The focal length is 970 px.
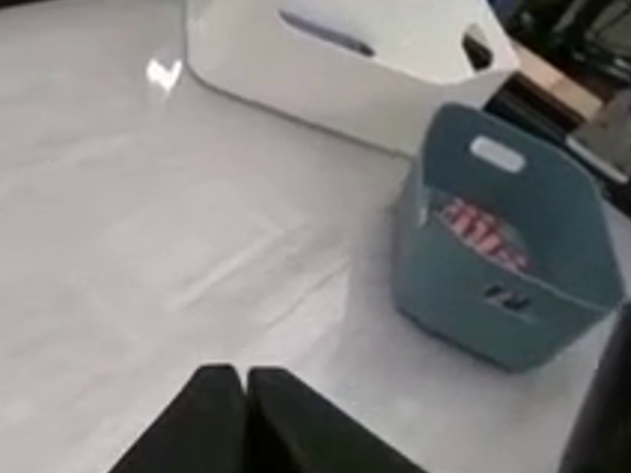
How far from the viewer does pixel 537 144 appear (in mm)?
630

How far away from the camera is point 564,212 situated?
61.9 cm

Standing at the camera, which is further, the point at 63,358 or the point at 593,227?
the point at 593,227

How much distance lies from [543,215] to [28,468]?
39.3cm

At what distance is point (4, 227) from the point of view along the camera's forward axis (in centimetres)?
42.0

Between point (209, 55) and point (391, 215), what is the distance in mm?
151

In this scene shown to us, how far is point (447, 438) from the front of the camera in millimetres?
463

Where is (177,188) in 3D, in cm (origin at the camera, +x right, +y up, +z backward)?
(-7.5, 2.5, -51.0)

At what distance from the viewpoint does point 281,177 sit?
569mm

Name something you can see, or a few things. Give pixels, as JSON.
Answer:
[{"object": "small blue-grey tray", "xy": [501, 254]}]

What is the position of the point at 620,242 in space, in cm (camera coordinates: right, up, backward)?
(21.1, -0.5, -72.7)

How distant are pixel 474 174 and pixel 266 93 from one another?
141mm

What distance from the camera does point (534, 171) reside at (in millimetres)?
635

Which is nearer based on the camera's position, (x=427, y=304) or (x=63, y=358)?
(x=63, y=358)

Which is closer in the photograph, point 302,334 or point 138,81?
point 302,334

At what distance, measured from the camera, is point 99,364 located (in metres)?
0.39

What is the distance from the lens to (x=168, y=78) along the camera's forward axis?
0.60m

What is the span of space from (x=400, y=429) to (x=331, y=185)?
185 millimetres
